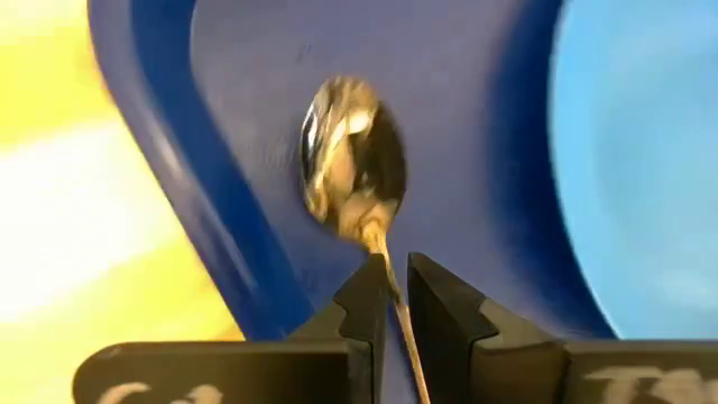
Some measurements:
Depth order question: does the surface at x=563, y=65 come after the spoon at x=350, y=157 going away from the camera?
Yes.

What's the camera depth reading for the surface at x=697, y=122 in centimeters? A rough figure will do. Use a full sentence.
Looking through the camera, the surface at x=697, y=122 is about 19 cm away.

What distance is the surface at x=245, y=64 from the camera at in centimeters? A rough figure will do. Use a full sentence.
The range from the camera to the surface at x=245, y=64 is 13 cm.

Let me know the depth of the surface at x=174, y=229. In centimeters, please. A rough figure will do. Use a full sentence.
The z-distance from the camera to the surface at x=174, y=229 is 12 cm.

How much distance separates the camera from the surface at x=312, y=277 in centimeters? A rough figure will do. Use a full sentence.
Relative to the camera, the surface at x=312, y=277 sits at a depth of 14 cm.

